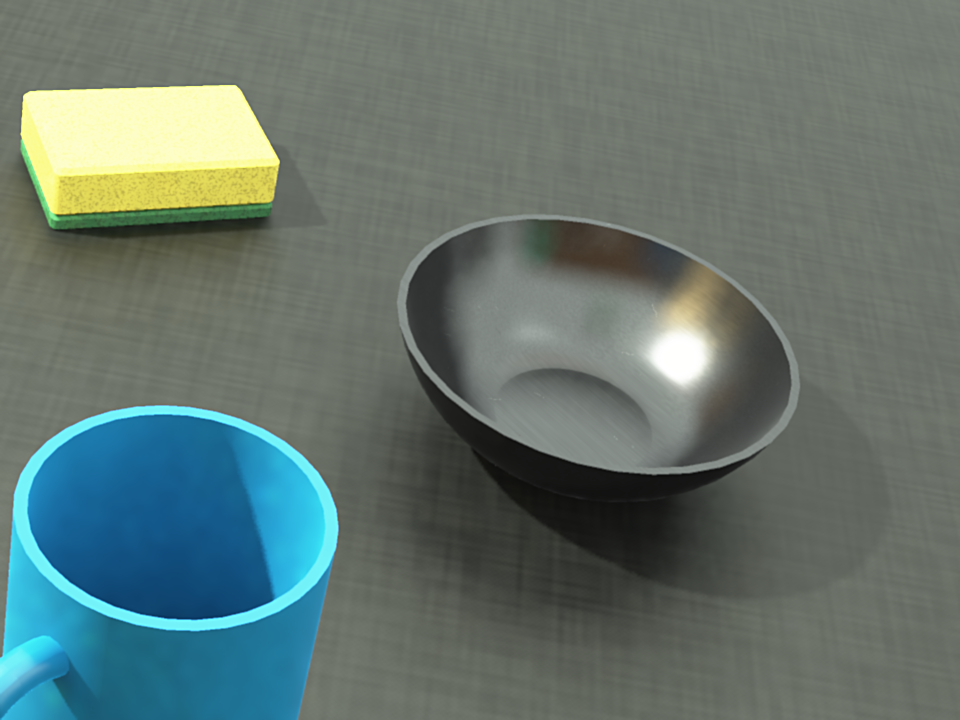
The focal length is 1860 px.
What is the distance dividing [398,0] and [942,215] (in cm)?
28.0

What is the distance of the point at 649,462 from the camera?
66.1 cm

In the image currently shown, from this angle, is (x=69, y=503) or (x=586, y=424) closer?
(x=69, y=503)

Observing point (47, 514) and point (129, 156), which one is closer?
point (47, 514)

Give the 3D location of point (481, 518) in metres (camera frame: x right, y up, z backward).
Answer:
(0.001, -0.053, -0.626)

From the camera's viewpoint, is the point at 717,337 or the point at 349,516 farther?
the point at 717,337

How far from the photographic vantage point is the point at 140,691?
42.0 cm

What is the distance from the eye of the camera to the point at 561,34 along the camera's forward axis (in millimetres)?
913

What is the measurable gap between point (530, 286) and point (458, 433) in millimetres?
99

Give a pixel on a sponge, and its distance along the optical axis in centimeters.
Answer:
(146, 156), 70.5 centimeters

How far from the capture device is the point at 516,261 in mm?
698

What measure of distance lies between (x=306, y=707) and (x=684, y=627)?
13.2 cm

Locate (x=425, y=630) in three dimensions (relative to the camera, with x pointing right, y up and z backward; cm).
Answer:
(-1.7, -8.5, -58.1)

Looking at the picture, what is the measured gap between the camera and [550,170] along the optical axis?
0.81m

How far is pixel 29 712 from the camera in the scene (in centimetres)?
44.2

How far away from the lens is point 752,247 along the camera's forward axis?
79.6 centimetres

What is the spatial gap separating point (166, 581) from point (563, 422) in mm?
208

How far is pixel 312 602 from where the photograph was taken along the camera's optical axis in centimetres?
43.2
